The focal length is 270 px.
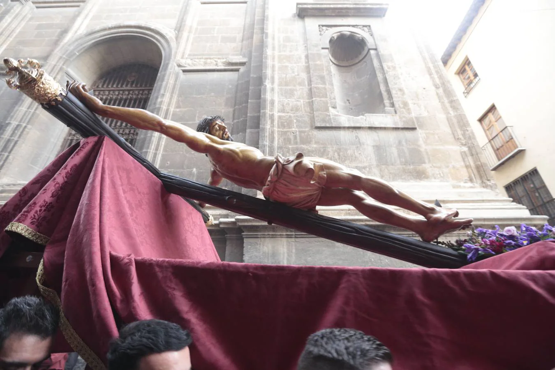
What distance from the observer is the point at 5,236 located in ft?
5.12

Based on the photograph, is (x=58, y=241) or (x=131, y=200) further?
(x=131, y=200)

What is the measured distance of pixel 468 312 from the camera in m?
1.07

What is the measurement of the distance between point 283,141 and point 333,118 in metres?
1.06

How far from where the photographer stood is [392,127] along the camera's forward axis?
4824mm

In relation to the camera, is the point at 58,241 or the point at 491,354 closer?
the point at 491,354

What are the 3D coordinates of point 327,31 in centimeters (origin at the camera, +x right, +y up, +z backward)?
(117, 356, -637)

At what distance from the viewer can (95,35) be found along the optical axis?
6.68m

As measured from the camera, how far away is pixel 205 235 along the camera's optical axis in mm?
2801

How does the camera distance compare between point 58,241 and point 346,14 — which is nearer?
point 58,241

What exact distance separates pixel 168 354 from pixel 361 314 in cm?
76

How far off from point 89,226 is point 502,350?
189 cm

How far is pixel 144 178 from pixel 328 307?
1.67 meters

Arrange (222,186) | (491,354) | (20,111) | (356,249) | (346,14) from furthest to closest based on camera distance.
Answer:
(346,14) → (20,111) → (222,186) → (356,249) → (491,354)

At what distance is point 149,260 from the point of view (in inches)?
54.0

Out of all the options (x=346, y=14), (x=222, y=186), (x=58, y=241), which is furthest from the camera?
(x=346, y=14)

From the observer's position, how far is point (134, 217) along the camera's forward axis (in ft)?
6.10

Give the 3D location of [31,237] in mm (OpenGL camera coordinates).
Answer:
(-1332, -286, -1489)

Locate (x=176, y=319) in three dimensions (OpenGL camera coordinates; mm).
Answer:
(-453, -607, -1239)

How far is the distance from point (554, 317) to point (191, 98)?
584 centimetres

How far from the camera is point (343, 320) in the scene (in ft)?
3.70

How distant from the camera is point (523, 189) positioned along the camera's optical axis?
975 centimetres

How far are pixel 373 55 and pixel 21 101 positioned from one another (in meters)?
7.54
